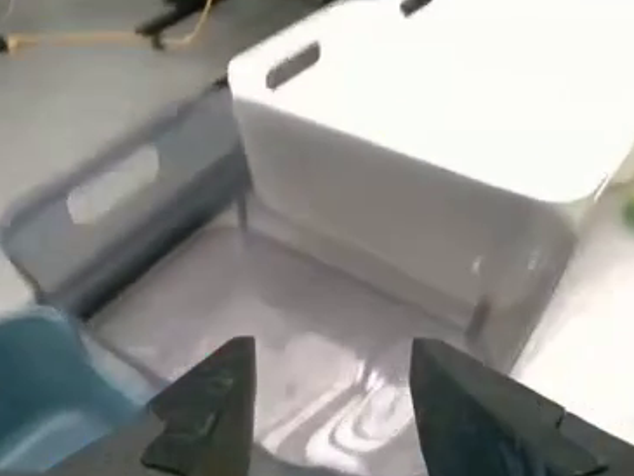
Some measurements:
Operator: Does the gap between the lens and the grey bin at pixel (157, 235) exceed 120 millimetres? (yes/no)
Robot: yes
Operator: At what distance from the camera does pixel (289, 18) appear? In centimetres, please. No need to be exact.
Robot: 277 centimetres
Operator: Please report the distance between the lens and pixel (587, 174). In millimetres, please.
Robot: 237 millimetres
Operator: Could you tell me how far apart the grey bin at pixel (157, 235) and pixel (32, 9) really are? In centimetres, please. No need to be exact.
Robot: 330 centimetres
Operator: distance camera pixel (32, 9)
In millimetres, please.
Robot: 2989 millimetres
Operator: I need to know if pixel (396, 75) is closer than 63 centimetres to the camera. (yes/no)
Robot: yes
